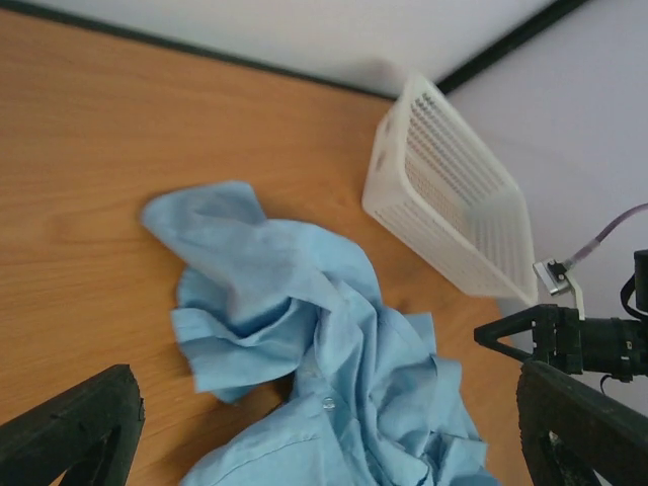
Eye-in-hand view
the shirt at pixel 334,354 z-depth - 34 cm.
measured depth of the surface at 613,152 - 65 cm.
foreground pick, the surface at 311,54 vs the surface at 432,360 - The surface at 432,360.
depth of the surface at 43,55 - 34 cm.
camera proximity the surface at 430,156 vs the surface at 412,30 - The surface at 412,30.
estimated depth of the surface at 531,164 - 74 cm.
